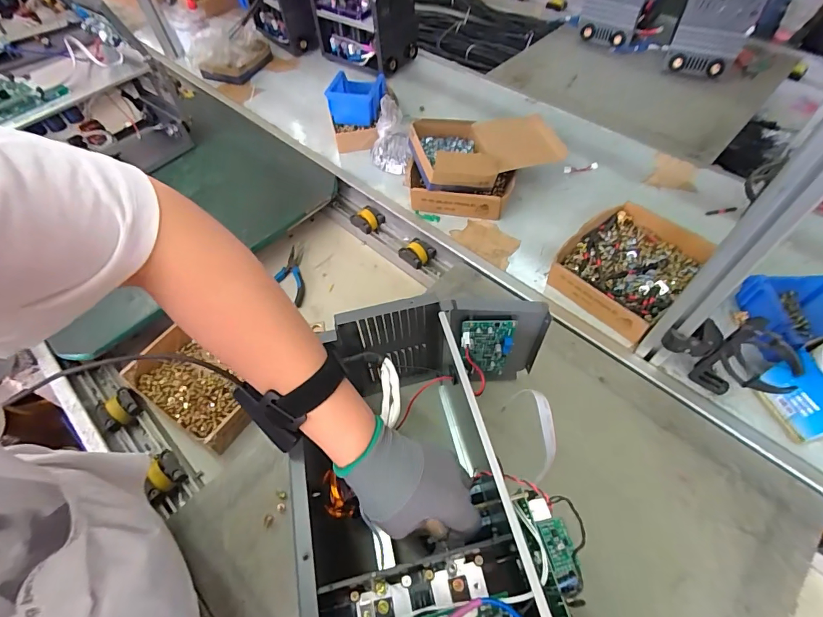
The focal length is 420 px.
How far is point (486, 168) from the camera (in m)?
0.792
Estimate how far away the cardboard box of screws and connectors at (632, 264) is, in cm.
70.6
